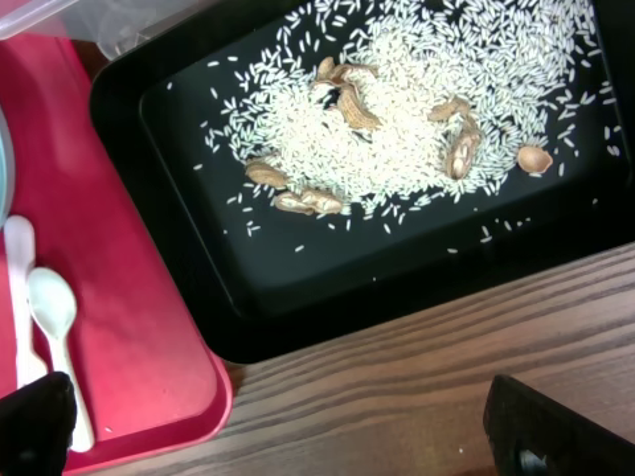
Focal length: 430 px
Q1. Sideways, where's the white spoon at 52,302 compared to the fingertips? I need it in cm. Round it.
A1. left 16

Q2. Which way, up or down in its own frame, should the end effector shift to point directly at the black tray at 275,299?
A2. down

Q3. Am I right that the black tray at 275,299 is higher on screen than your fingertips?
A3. yes

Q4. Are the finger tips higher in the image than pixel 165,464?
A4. yes

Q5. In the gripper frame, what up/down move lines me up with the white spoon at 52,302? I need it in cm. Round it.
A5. down 10

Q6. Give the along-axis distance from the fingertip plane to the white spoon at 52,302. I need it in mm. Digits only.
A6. 183

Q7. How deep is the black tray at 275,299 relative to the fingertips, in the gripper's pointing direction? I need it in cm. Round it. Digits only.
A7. 17

